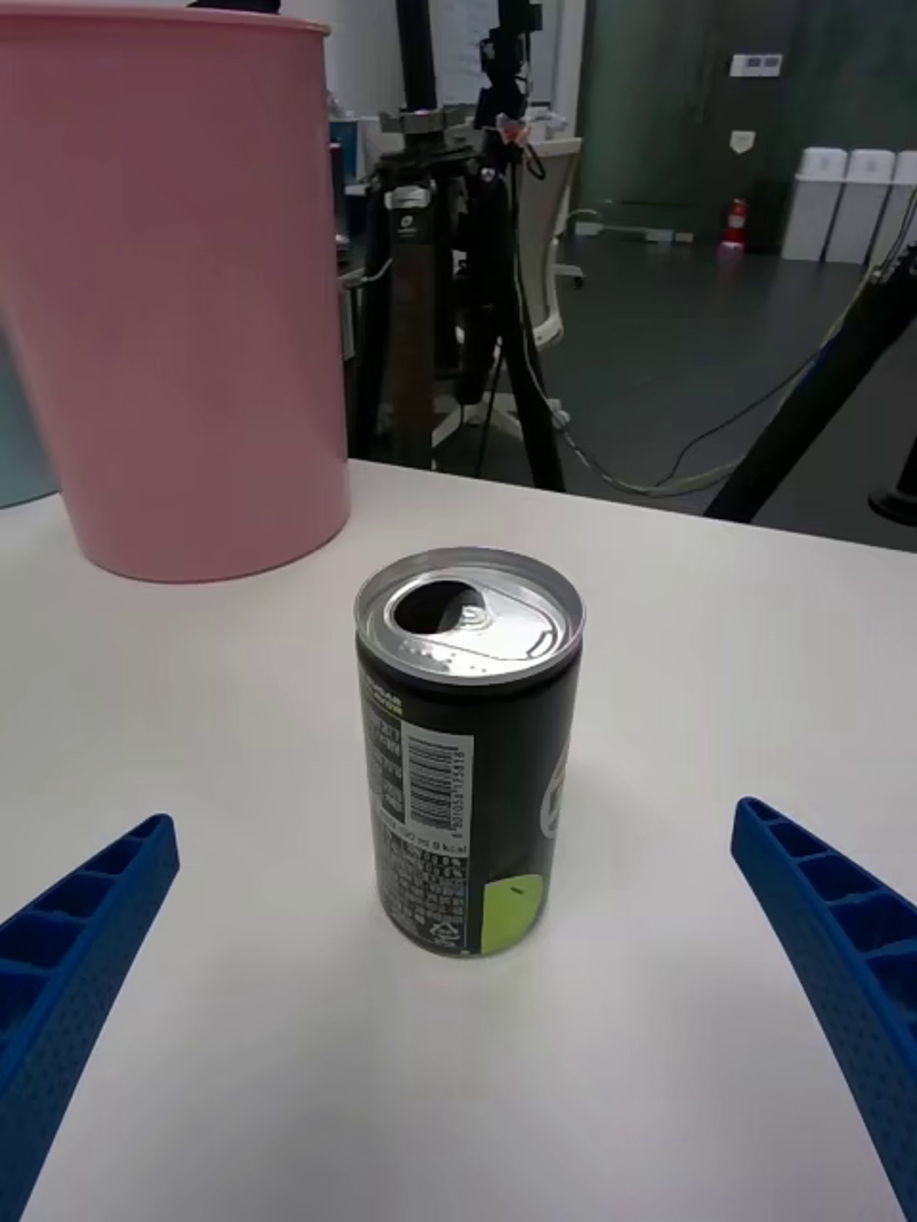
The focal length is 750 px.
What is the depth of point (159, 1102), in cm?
17.8
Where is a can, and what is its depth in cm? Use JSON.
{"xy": [467, 690], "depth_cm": 15.1}
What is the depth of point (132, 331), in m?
0.294
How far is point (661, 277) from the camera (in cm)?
506.5
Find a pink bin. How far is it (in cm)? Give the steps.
Pixel: (170, 264)
Endpoints: (157, 11), (181, 579)
Span in pixels = √((181 - 157)² + (579 - 11)²) = 569 px
Actual span ≈ 21.9 cm
Distance from the camera = focal length × actual span / span in pixels = 750 × 21.9 / 569 = 28.9 cm
